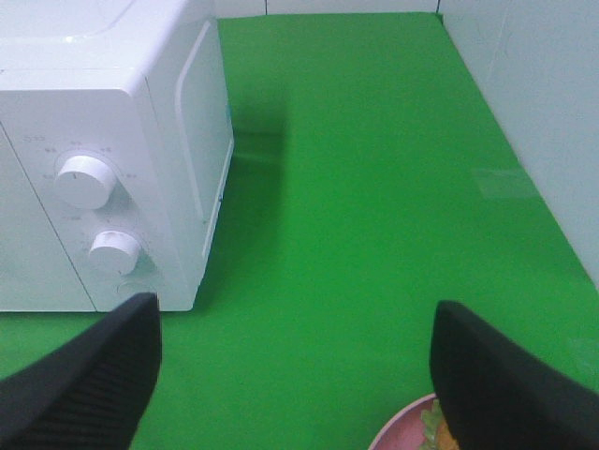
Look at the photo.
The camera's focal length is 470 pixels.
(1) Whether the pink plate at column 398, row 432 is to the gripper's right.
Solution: yep
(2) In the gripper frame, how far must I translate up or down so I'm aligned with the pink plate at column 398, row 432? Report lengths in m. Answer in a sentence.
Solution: Jog 0.206 meters down.
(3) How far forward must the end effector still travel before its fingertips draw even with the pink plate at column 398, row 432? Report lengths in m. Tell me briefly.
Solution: 0.162 meters or so.
